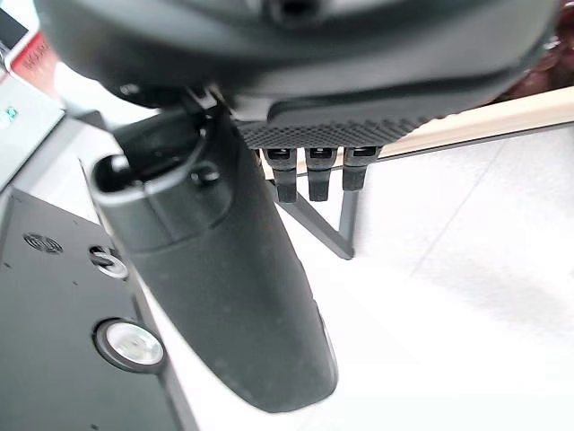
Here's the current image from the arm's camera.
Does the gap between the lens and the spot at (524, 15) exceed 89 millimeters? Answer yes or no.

No.

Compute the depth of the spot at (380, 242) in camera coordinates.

546 millimeters.

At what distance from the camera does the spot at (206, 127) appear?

52 millimeters.

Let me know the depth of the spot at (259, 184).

61 millimeters.

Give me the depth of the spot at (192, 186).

50 millimeters.

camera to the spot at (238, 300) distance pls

60 millimeters.

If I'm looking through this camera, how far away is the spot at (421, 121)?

61 millimeters.

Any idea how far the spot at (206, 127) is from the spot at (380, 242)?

541 millimeters.

